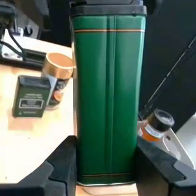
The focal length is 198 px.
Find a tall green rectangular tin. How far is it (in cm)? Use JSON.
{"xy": [108, 91], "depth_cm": 8.3}
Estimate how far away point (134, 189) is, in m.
0.338
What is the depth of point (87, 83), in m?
0.082
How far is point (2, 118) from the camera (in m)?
0.370
